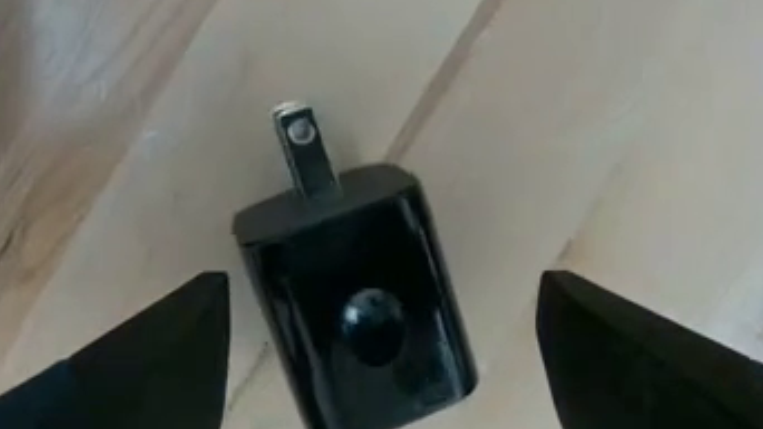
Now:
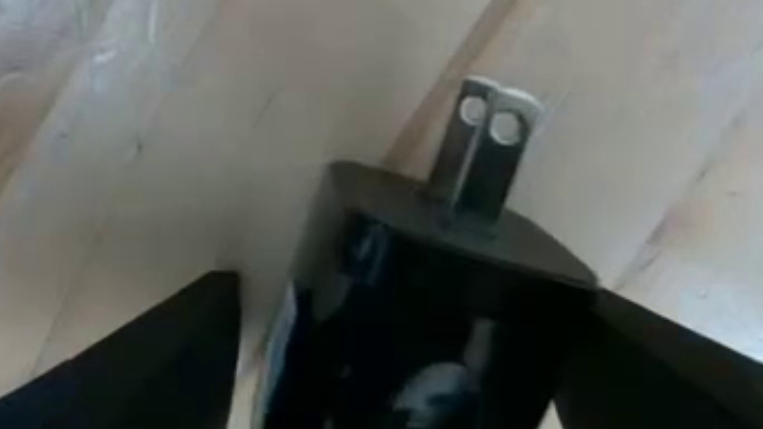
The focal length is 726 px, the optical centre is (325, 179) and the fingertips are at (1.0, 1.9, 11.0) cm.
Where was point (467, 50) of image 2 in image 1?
[412, 123]
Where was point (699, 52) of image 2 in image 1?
[586, 117]
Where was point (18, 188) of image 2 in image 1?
[87, 229]
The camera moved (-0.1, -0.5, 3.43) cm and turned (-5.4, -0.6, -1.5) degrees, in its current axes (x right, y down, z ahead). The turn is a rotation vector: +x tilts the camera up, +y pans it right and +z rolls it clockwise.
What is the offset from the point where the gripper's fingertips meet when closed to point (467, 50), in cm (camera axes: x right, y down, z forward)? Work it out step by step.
In image 1: (412, 123)
Lens distortion: small
Without the rotation = (412, 123) rotated by (5.4, 0.6, 1.5) degrees = (423, 56)
Shift in x = 423 - 467 = -44 px
Pixels from centre = 423 - 325 = 98 px
Depth = (focal length × move right - pixels from centre × move ahead) / shift = (726 × (-0.1) - 98 × 3.43) / (-44) = (-72.6 - 336.14) / (-44) = -408.74 / (-44) = 9.3 cm
Right of the camera = (x - centre x) × depth / focal length = (467 - 325) × 9.3 / 726 = 1.8 cm
Down from the camera = (y - centre y) × depth / focal length = (50 - 179) × 9.3 / 726 = -1.7 cm
From the fingertips = (right, down, depth) - fingertips = (1.8, -1.7, 9.3) - (1.0, 1.9, 11.0) = (0.8, -3.6, -1.7) cm
Between the fingers? no
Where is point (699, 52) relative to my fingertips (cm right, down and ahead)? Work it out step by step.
In image 1: (586, 117)
Lens distortion: small
Without the rotation = (586, 117) rotated by (5.4, 0.6, 1.5) degrees = (600, 54)
Shift in x = 600 - 699 = -99 px
Pixels from centre = 600 - 325 = 275 px
Depth = (focal length × move right - pixels from centre × move ahead) / shift = (726 × (-0.1) - 275 × 3.43) / (-99) = (-72.6 - 943.25) / (-99) = -1015.85 / (-99) = 10.3 cm
Right of the camera = (x - centre x) × depth / focal length = (699 - 325) × 10.3 / 726 = 5.3 cm
Down from the camera = (y - centre y) × depth / focal length = (52 - 179) × 10.3 / 726 = -1.8 cm
From the fingertips = (right, down, depth) - fingertips = (5.3, -1.8, 10.3) - (1.0, 1.9, 11.0) = (4.3, -3.7, -0.7) cm
Between the fingers? no
